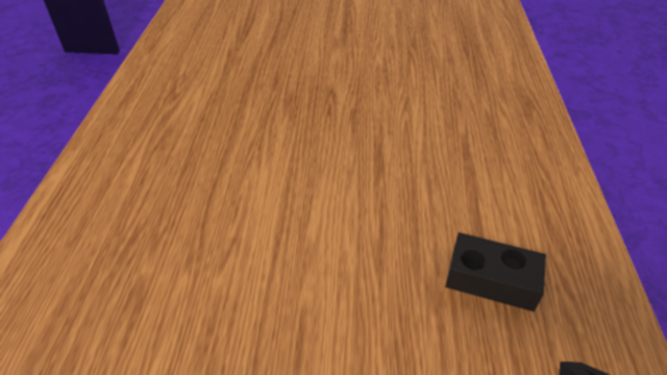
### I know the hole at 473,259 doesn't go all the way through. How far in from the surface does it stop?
2 cm

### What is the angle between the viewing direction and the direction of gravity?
45 deg

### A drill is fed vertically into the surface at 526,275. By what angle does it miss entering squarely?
0 deg

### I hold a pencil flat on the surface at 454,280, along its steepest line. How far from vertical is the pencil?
0 deg

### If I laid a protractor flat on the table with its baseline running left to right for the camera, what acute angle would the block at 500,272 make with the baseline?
19 deg

